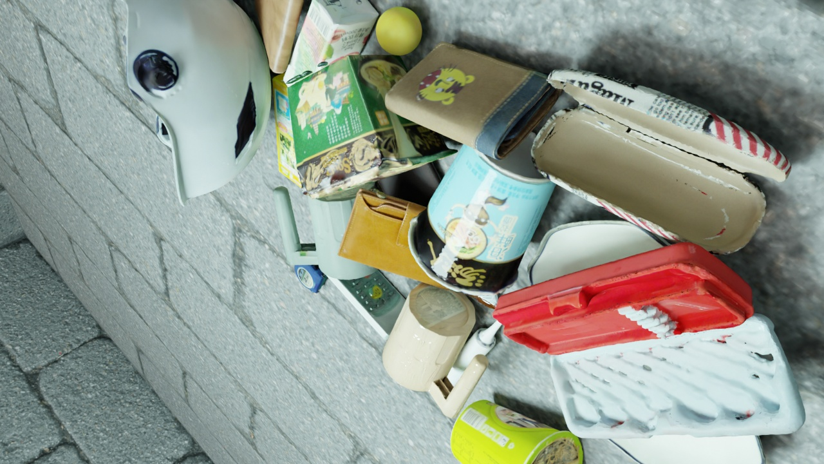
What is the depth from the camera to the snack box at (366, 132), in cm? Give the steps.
Edges: (301, 186), (444, 138)
Physical size across the view ≈ 13.7 cm
Size in pixels = √((444 - 301)² + (186 - 138)²) = 151 px
Focal length ≈ 590 px
Depth = focal length × physical size / size in pixels = 590 × 13.7 / 151 = 53.5 cm
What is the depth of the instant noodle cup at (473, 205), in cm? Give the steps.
Edges: (533, 135), (465, 293)
Physical size across the view ≈ 14.6 cm
Size in pixels = √((533 - 465)² + (293 - 135)²) = 172 px
Depth = focal length × physical size / size in pixels = 590 × 14.6 / 172 = 50.1 cm
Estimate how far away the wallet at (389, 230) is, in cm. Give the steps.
Edges: (338, 254), (444, 287)
Physical size across the view ≈ 11.6 cm
Size in pixels = √((444 - 338)² + (287 - 254)²) = 111 px
Depth = focal length × physical size / size in pixels = 590 × 11.6 / 111 = 61.7 cm
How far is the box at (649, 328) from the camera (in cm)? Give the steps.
Edges: (503, 332), (775, 332)
Physical size across the view ≈ 20.8 cm
Size in pixels = 775 - 503 = 272 px
Depth = focal length × physical size / size in pixels = 590 × 20.8 / 272 = 45.1 cm
